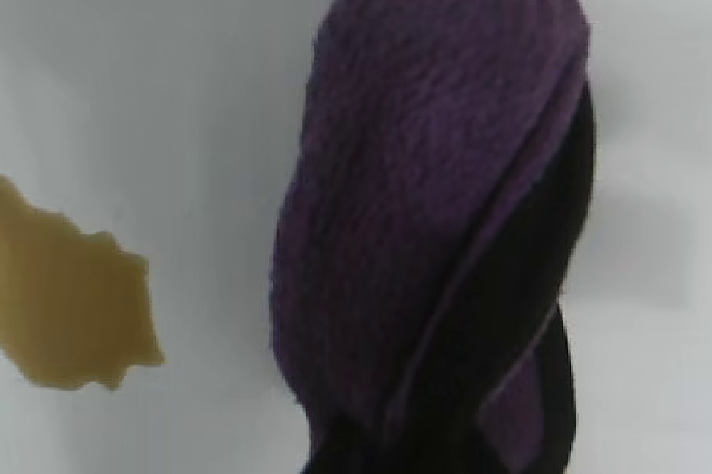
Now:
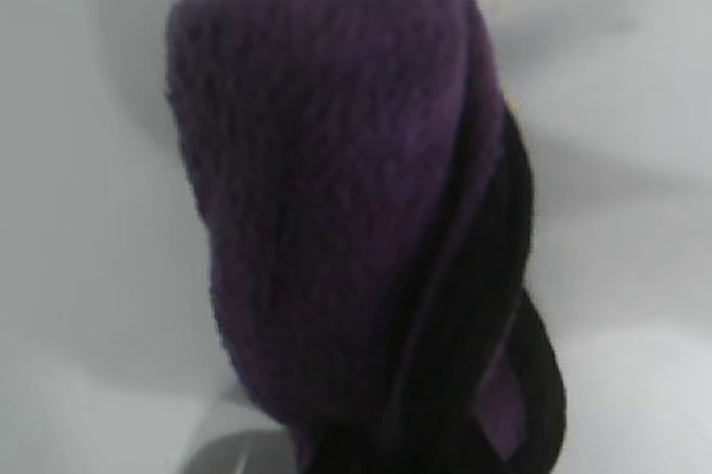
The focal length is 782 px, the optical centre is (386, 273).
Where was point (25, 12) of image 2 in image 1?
out of view
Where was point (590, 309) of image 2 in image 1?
[242, 376]
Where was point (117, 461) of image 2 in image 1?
out of view
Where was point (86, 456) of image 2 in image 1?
out of view
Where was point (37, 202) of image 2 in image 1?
out of view
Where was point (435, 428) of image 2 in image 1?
on the gripper
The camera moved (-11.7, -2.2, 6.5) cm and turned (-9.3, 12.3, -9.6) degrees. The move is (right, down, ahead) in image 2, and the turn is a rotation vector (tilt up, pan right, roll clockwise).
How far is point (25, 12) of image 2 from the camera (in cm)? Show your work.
In image 1: out of view, so can't triangulate
Depth by eye ≈ 12.5 cm
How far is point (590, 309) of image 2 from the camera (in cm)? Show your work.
In image 1: (242, 376)
Lens distortion: small
Without the rotation = (242, 376) rotated by (9.3, -12.3, 9.6) degrees = (55, 210)
Shift in x = 55 - 590 = -535 px
Pixels from centre = 55 - 386 = -331 px
Depth = (focal length × move right - pixels from centre × move ahead) / shift = (782 × (-11.7) - (-331) × 6.5) / (-535) = (-9149.4 - (-2151.5)) / (-535) = -6997.9 / (-535) = 13.1 cm
